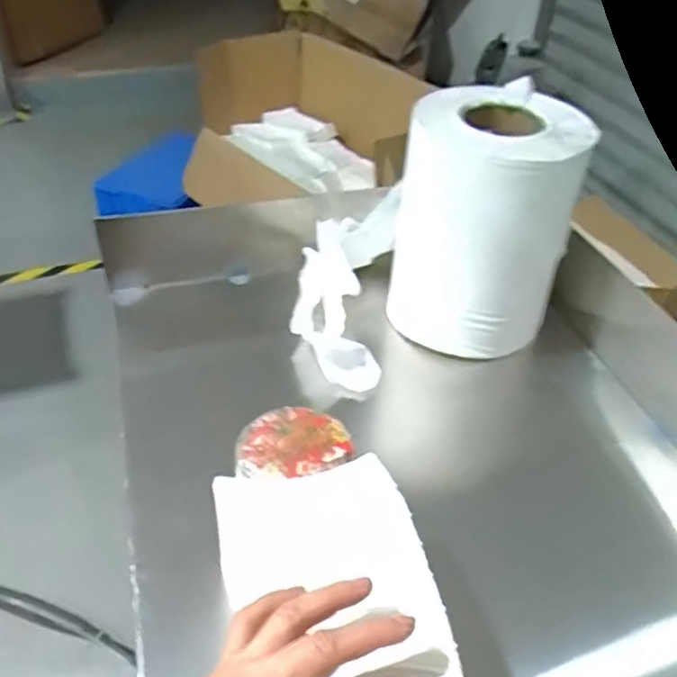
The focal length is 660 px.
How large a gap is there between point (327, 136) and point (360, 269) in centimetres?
144.1

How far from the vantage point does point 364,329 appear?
0.838 meters

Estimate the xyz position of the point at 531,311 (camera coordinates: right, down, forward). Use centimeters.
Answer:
(20.2, -2.9, 69.0)

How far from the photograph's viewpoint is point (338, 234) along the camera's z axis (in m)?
0.768

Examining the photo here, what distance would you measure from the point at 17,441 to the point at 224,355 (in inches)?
45.36

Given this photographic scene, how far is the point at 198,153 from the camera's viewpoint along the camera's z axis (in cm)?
203.3

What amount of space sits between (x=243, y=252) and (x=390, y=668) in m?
0.541

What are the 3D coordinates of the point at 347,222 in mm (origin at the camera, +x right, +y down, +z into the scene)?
(11, -135, 767)

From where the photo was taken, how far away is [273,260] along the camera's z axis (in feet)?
2.713

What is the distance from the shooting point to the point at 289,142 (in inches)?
83.72

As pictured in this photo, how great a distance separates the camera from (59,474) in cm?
177.7

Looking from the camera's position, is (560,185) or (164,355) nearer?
(560,185)

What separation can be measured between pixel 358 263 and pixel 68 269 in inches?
71.41

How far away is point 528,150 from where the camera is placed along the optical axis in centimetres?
57.4

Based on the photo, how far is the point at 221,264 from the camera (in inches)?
31.01

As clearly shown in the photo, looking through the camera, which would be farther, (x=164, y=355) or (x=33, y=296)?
(x=33, y=296)

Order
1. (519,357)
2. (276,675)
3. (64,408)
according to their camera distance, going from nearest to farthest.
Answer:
(276,675)
(519,357)
(64,408)

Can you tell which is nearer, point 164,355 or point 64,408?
point 164,355

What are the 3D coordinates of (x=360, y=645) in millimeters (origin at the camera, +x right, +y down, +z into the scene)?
(11, 147, 316)

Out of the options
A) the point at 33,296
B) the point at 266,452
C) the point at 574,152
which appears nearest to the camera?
the point at 266,452

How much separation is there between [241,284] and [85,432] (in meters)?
1.156

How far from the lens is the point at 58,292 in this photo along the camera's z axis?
224.9 centimetres

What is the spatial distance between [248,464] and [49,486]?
151.8 cm
